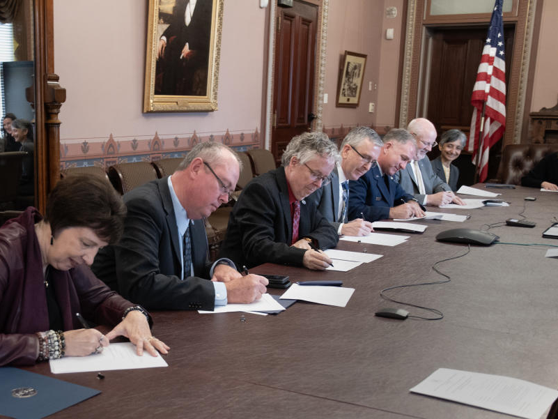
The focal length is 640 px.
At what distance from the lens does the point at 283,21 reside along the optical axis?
23.6 feet

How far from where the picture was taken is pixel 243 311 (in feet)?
7.16

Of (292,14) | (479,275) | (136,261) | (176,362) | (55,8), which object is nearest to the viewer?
(176,362)

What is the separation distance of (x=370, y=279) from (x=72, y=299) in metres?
1.22

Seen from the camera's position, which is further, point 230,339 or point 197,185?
point 197,185

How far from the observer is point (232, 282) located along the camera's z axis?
2.28m

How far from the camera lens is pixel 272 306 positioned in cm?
224

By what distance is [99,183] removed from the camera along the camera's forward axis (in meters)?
1.81

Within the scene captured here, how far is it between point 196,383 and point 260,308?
67 centimetres

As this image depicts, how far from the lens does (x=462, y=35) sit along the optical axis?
9.32m

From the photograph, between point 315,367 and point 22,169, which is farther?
point 22,169

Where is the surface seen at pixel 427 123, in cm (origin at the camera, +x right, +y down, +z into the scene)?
(130, -75, 555)

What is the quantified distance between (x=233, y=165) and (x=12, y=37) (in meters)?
1.88

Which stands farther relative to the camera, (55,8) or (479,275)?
(55,8)

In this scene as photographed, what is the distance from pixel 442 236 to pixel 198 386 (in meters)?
2.34

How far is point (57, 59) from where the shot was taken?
4.50 meters

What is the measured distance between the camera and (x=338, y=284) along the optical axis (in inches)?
101

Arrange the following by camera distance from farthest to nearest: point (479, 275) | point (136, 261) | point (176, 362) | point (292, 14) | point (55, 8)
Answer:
point (292, 14)
point (55, 8)
point (479, 275)
point (136, 261)
point (176, 362)

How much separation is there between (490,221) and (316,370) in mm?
3057

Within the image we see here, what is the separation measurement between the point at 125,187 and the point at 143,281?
2.83 metres

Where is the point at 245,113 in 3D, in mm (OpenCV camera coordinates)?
(-360, -1035, 6843)

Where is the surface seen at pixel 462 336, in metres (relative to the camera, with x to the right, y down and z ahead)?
(0.58, 0.40, 2.00)

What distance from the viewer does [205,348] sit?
1.80 m
